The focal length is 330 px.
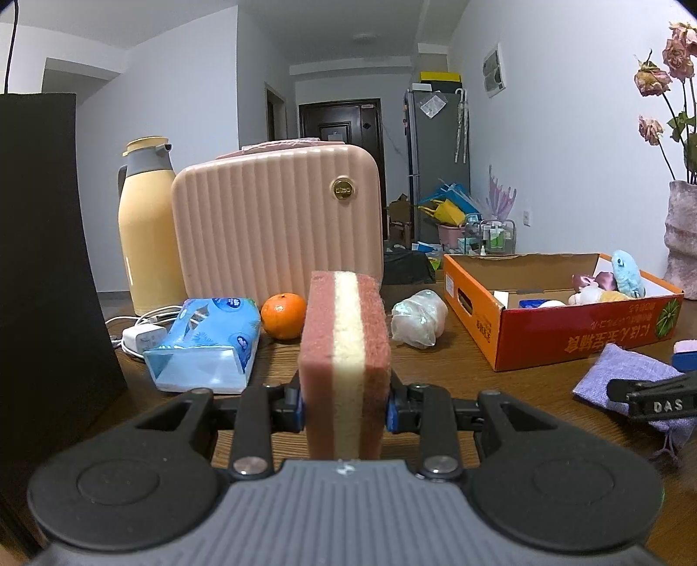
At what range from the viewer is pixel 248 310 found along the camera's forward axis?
36.8 centimetres

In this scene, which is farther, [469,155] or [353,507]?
[469,155]

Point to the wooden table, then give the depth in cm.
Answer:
[458,361], 33.1 cm

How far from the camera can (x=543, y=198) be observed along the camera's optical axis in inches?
57.59

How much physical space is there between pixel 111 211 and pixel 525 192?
359.2cm

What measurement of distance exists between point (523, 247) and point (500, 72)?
1201 mm

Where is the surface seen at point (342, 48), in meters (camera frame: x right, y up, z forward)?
(-0.052, 3.097, 3.330)

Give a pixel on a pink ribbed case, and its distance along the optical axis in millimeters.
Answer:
(279, 222), 421 millimeters

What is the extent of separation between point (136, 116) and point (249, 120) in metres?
1.157

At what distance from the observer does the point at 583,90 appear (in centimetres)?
88.8

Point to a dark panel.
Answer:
[44,261]

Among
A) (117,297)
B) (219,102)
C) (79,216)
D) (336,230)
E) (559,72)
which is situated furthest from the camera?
(117,297)

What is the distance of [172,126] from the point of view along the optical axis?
91.31 inches

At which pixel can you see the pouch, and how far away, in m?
[608,364], 0.231 m

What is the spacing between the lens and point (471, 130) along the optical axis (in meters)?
2.517

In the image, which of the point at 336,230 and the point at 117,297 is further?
the point at 117,297

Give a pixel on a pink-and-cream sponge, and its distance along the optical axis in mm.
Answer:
(343, 361), 101 mm

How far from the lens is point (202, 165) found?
402 mm

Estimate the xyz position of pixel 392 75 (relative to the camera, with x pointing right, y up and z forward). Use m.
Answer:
(0.651, 3.075, 3.896)

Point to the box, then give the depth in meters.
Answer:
[566, 330], 0.281 meters

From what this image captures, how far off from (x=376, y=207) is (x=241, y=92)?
2652 millimetres

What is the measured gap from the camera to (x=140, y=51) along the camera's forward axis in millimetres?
2051

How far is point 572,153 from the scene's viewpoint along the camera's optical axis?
43.73 inches
